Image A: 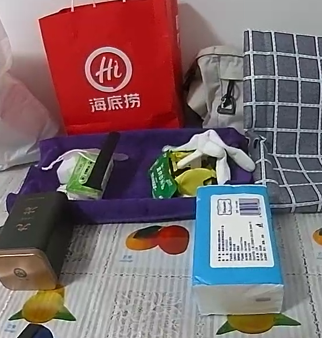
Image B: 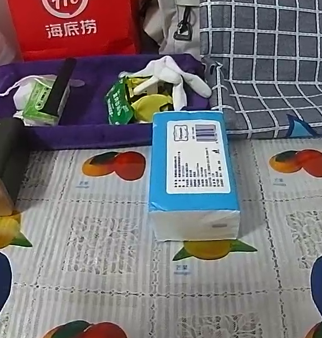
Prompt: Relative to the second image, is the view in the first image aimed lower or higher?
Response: Higher.

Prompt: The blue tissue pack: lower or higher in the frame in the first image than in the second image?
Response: Lower.

